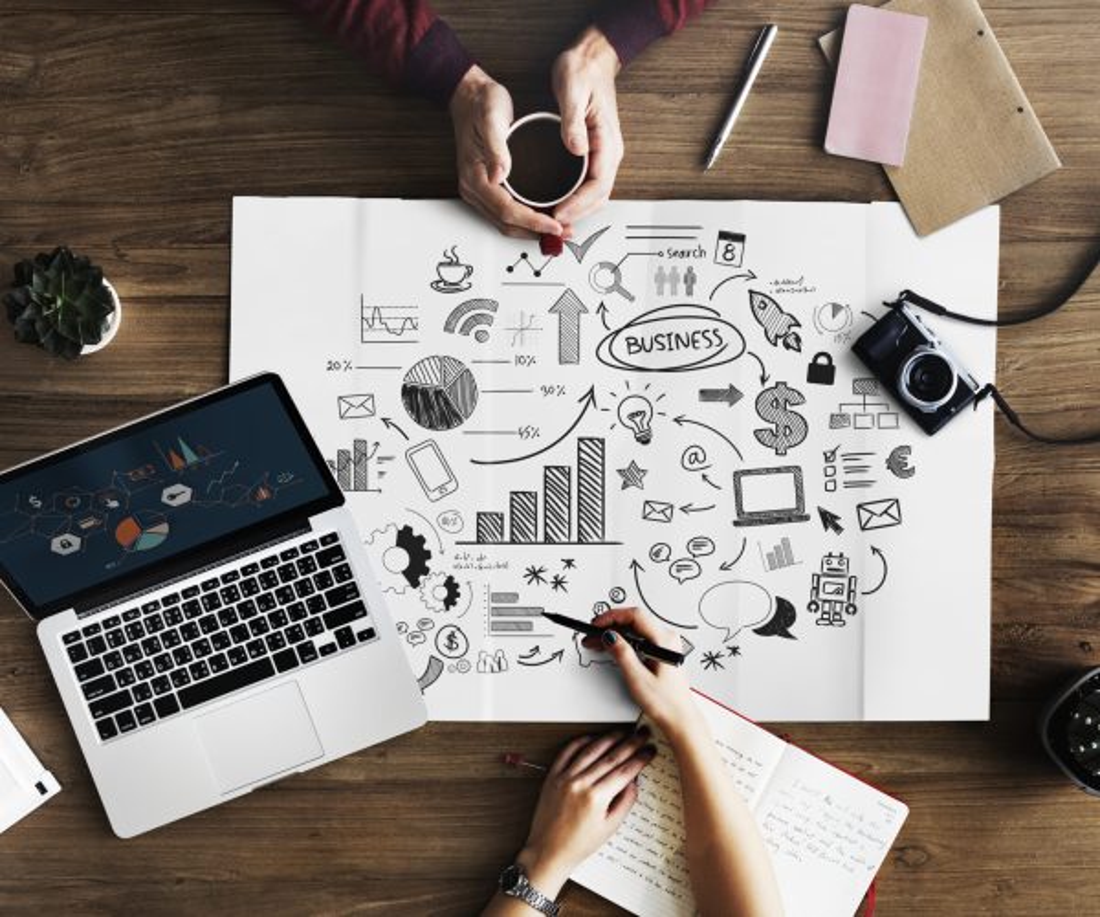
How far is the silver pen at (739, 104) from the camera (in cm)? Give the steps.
Opposite edges: (772, 23), (706, 171)
True span parallel to the image plane ≈ 16.3 cm
Apparent span = √((772 - 706)² + (171 - 23)²) = 162 px
Focal length ≈ 1070 px
Distance from the camera = focal length × true span / apparent span = 1070 × 16.3 / 162 = 107.7 cm
